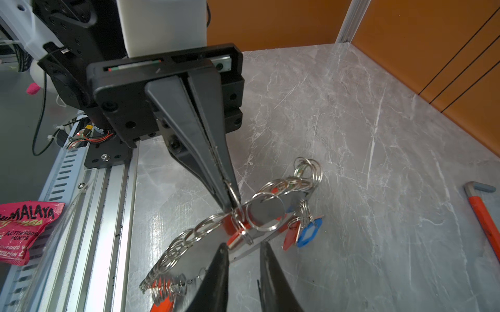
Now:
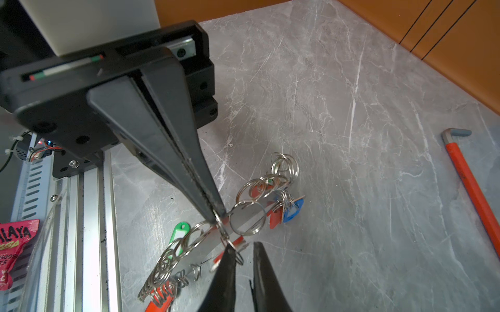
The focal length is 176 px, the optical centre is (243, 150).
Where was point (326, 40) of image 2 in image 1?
[348, 83]
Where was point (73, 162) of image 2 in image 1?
[104, 156]
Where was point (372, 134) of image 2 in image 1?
[391, 174]
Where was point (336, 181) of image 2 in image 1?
[353, 215]
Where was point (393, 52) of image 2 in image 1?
[413, 101]
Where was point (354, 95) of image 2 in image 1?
[373, 135]
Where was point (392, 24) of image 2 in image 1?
[411, 77]
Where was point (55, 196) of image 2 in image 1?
[82, 184]
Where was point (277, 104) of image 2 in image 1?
[298, 132]
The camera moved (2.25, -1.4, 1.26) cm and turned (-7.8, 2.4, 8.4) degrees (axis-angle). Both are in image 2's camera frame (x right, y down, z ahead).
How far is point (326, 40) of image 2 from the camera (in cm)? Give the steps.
Same point in image 1: (348, 83)
Lens distortion: small, but non-square pixels can throw off triangulation
Depth by eye ≈ 46.3 cm
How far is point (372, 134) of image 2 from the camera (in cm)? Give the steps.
Same point in image 1: (391, 174)
Lens distortion: small
With the camera's turn undone = (391, 174) rotated by (7.8, -2.4, -8.4) degrees = (379, 129)
Parallax in x = 379 − 372 = 7 px, too small to triangulate
Depth by eye ≈ 32.4 cm
